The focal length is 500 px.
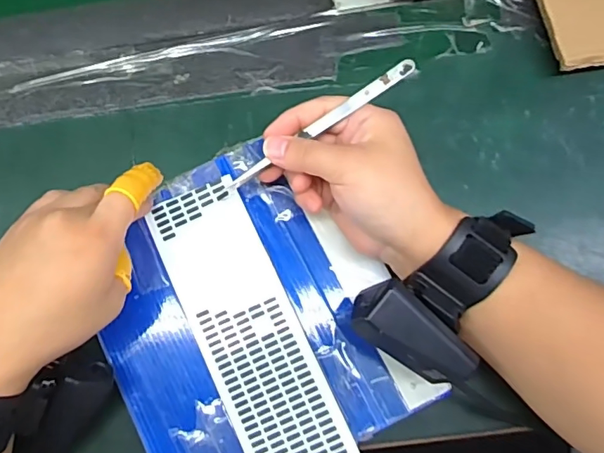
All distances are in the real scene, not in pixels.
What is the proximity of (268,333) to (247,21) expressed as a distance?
0.229m

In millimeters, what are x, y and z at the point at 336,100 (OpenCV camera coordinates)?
(19, -76, 309)

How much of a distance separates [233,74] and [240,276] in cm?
15.0

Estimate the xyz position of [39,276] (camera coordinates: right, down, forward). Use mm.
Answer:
(-132, 25, 235)

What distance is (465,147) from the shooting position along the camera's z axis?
0.362 m

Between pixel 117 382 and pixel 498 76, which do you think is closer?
pixel 117 382

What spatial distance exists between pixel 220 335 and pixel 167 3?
24.9cm

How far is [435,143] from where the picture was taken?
361 mm

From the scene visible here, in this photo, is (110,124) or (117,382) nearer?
(117,382)

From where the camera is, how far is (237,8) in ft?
1.222

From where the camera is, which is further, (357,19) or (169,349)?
(357,19)

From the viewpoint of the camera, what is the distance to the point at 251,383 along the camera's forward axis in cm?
31.2

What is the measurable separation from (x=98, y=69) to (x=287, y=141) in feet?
0.556

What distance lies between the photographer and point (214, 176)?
0.338m

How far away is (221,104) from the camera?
1.180ft

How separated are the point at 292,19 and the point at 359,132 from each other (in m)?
0.131

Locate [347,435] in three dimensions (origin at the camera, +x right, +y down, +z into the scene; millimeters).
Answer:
(27, 130, 307)

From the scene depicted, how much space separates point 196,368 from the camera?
12.32 inches

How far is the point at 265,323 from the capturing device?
320 mm

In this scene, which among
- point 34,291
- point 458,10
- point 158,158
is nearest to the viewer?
point 34,291

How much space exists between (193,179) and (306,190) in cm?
8.4

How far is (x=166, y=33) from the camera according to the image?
367 mm

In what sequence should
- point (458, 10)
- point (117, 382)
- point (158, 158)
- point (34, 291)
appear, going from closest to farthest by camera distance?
point (34, 291), point (117, 382), point (158, 158), point (458, 10)
